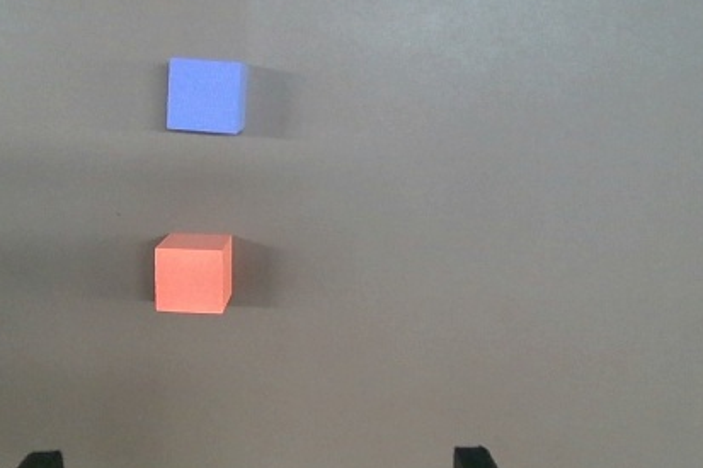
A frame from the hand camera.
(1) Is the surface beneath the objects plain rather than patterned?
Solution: Yes, the surface is plain.
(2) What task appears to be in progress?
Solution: Possibly picking up or stacking blocks.
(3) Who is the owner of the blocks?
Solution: The photo cannot show that.
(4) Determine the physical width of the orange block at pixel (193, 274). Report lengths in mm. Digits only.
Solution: 71
